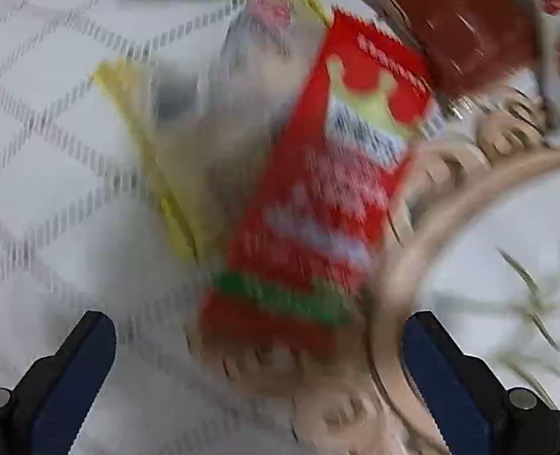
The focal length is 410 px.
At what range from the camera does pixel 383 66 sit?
0.15 metres

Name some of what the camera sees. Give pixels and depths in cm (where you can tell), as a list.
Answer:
- long red packet (320, 176)
- clear yellow-edged packet (188, 110)
- dark red bar (451, 20): 14.4 cm

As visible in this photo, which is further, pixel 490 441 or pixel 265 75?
pixel 265 75

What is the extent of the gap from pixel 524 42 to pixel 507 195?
0.223 feet

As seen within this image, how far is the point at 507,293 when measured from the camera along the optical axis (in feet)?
0.47

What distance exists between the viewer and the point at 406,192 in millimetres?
153

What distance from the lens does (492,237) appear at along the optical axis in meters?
0.14

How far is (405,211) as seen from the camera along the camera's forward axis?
0.15 m

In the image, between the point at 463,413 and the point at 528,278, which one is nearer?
the point at 463,413

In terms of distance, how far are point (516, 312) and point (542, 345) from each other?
2.0cm

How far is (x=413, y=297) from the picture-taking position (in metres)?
0.15

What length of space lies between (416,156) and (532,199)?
5.3cm

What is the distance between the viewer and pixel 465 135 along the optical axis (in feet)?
0.48

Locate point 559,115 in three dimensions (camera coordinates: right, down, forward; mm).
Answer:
(116, -44, 132)

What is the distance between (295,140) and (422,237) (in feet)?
0.20

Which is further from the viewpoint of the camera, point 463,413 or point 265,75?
point 265,75

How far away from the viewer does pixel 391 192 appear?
0.15 metres

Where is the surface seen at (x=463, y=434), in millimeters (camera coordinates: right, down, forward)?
(41, 46, 74)
